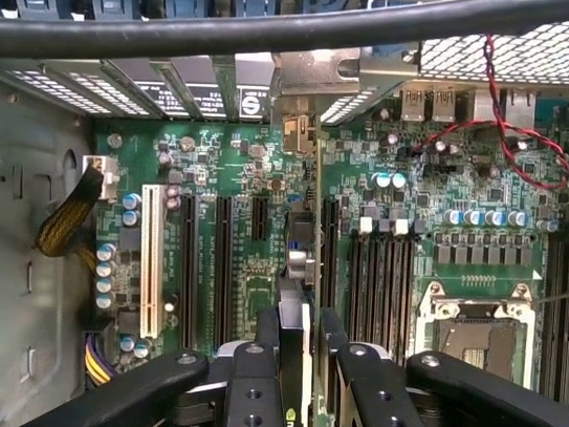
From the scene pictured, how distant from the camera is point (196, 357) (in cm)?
10.5

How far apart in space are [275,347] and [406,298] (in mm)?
152

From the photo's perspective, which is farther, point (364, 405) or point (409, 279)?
point (409, 279)

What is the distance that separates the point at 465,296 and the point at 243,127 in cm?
17.0

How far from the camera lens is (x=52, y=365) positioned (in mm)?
204

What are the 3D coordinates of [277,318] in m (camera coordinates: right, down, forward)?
(-0.003, 0.036, 0.142)

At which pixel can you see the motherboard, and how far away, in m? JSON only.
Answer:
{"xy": [245, 164], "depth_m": 0.242}

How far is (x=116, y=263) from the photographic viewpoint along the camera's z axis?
23.6 centimetres

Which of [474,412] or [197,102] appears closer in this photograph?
[474,412]

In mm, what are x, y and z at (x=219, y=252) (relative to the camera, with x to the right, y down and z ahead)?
(-37, 22, 236)

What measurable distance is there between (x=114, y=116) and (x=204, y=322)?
0.130m

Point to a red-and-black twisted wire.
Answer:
(518, 132)

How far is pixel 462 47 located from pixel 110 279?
210mm

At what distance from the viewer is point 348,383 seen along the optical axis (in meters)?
0.096

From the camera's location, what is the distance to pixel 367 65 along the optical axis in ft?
0.443

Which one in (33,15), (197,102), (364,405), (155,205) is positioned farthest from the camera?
(155,205)

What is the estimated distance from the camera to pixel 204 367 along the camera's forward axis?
0.101m

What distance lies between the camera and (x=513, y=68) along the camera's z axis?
0.192 metres

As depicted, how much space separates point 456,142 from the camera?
0.825 feet
